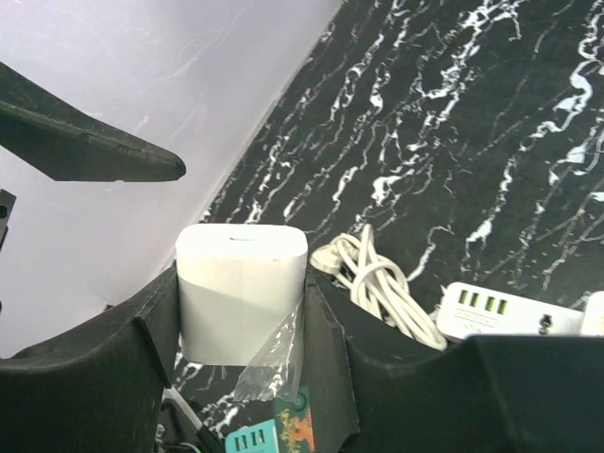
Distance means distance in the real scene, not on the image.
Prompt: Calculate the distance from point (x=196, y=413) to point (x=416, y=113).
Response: 46.2 centimeters

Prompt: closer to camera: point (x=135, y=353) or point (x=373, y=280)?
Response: Point (x=135, y=353)

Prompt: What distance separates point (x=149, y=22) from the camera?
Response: 54.3 centimeters

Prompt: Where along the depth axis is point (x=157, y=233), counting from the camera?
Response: 67.6 centimeters

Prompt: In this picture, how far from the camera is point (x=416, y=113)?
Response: 52.6 centimeters

